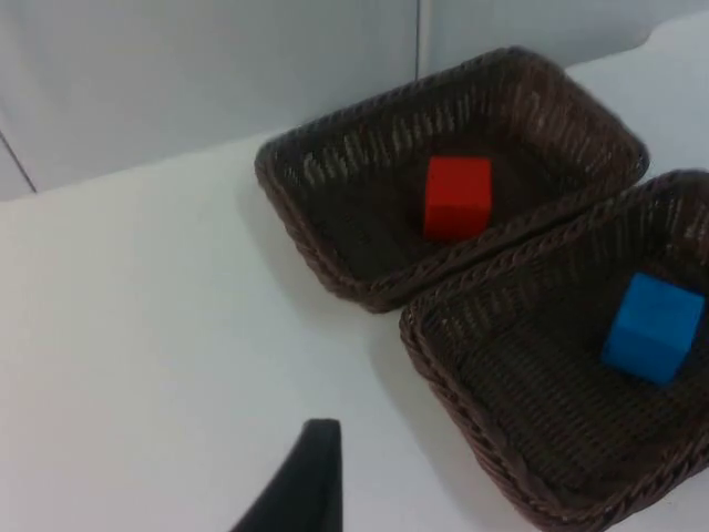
Where along the depth axis is the point at [670, 40], counting from the camera? Answer in cm. Round it. Answer in JSON.
=> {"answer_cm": 75}
Less than 90 cm between the lens and the point at [605, 334]? Answer in JSON.
=> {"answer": true}
What's the camera's distance to the point at [430, 241]? Answer in cm. Round it. Answer in JSON.
=> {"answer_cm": 58}
what is distance between the point at [670, 40] and the point at [226, 345]
Answer in cm. Round it. Answer in JSON.
=> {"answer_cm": 58}
So how far away from us is the point at [261, 169] in this picture? Answer in cm. Round it. Answer in JSON.
=> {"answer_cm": 57}
Say the depth of the point at [3, 413]. Answer in cm. Round it. Answer in JSON.
=> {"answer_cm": 53}
Looking at this photo, what's the depth of the point at [226, 345]? Answer in cm. Round it. Answer in JSON.
=> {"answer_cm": 55}
